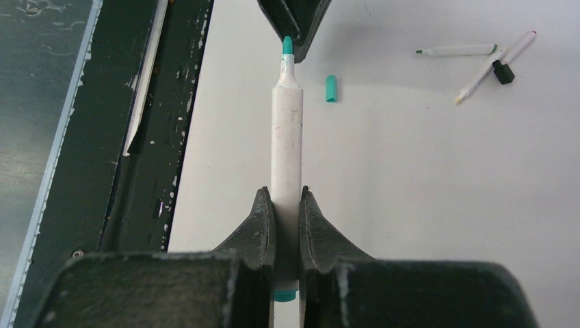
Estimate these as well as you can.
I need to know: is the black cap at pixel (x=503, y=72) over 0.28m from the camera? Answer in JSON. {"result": true}
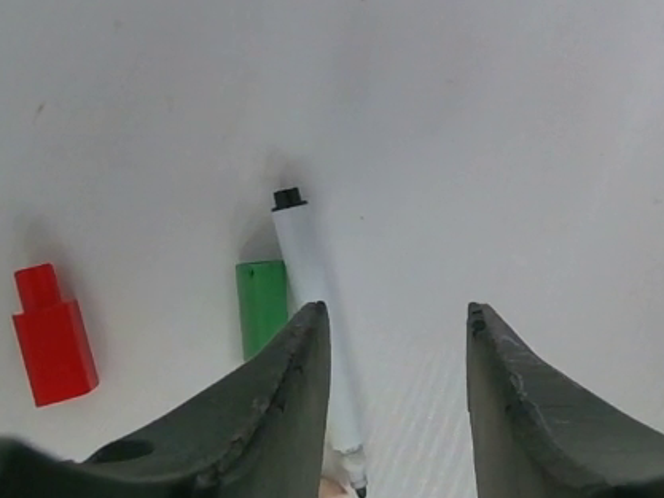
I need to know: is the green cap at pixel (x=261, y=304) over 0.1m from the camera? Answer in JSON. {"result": true}
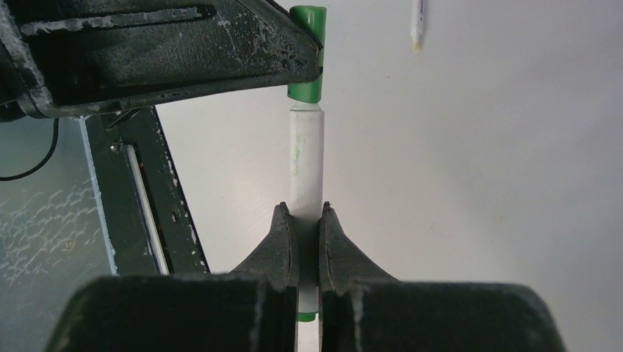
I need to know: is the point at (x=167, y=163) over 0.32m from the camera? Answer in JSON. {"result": true}
